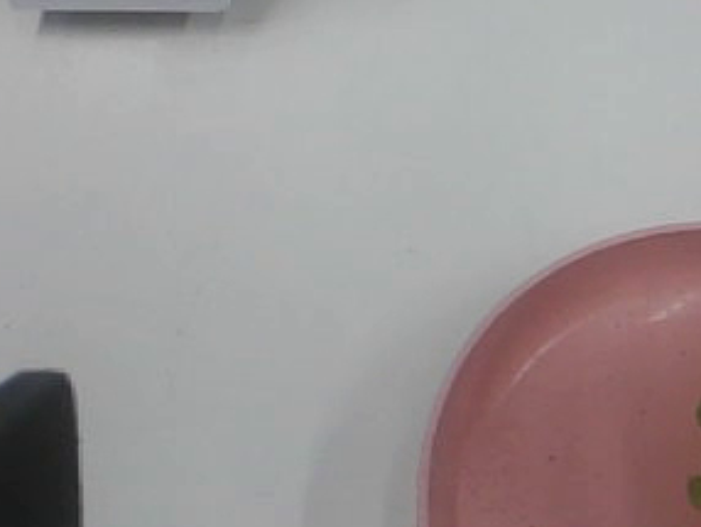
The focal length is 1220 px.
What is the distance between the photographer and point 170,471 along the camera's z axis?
1.313 ft

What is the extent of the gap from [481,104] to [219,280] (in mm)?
132

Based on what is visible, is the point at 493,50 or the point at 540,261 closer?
the point at 540,261

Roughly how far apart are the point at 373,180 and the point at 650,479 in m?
0.16

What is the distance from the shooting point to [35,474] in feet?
0.36

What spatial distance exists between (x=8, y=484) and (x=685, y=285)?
33.9cm

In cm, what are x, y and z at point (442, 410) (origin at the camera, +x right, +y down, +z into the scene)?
(2.8, 4.4, 37.7)

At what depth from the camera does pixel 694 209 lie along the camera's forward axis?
1.488ft

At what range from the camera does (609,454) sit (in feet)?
1.25

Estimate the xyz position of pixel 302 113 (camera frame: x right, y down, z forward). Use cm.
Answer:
(-1.9, -6.1, 49.8)

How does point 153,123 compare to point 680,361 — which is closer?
point 680,361

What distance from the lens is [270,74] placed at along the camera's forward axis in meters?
0.51

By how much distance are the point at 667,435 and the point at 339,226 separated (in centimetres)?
14.4

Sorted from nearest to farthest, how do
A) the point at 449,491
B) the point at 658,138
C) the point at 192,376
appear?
the point at 449,491 → the point at 192,376 → the point at 658,138

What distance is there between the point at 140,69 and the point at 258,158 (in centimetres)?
7.4

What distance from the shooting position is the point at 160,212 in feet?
1.54

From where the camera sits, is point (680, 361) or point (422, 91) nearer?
point (680, 361)

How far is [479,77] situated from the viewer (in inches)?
19.91

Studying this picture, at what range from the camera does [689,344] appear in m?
0.40

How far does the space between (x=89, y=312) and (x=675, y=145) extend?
0.23 m

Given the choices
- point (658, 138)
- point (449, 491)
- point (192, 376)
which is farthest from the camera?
point (658, 138)

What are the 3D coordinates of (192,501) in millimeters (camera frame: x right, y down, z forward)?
(-48, 72, 393)

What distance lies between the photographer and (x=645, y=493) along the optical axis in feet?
1.22
